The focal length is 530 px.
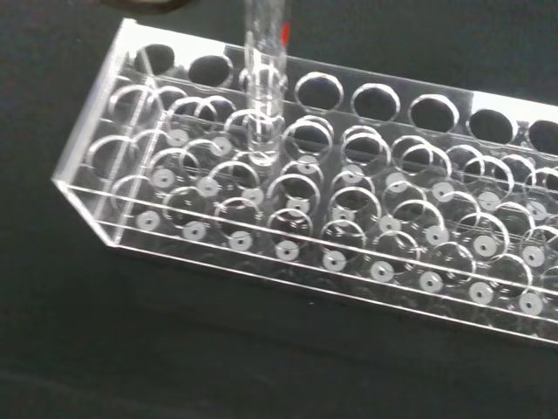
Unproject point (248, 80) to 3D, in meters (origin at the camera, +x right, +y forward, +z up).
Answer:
(-0.014, 0.226, 0.055)

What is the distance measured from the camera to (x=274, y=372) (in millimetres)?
247

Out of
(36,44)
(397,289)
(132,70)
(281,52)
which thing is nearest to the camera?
(281,52)

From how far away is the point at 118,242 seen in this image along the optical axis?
0.873 feet

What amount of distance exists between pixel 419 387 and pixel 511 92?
0.179 meters

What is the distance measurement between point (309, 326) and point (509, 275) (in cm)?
10.2

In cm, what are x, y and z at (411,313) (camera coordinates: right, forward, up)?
(6.3, 26.0, -5.0)

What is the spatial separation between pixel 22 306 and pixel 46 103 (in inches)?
4.51

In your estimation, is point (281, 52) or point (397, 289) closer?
point (281, 52)

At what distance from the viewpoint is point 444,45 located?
0.325 meters

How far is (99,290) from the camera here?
0.259m

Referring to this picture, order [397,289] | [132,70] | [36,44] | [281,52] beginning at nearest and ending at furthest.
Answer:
[281,52]
[132,70]
[397,289]
[36,44]

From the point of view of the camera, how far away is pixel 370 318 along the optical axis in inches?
10.17

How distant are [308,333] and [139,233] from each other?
0.097m

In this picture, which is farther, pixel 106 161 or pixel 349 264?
pixel 349 264

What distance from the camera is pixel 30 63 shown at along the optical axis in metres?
0.309

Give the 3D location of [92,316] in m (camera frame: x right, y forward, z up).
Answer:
(-0.089, 0.254, -0.050)

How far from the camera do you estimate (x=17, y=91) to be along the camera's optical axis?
30.2 centimetres

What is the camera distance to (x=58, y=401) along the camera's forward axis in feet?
0.784

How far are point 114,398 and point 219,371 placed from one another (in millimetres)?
47

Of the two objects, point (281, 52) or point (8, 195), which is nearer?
point (281, 52)

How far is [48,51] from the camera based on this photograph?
31.3 cm

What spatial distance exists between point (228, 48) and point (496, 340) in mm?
184
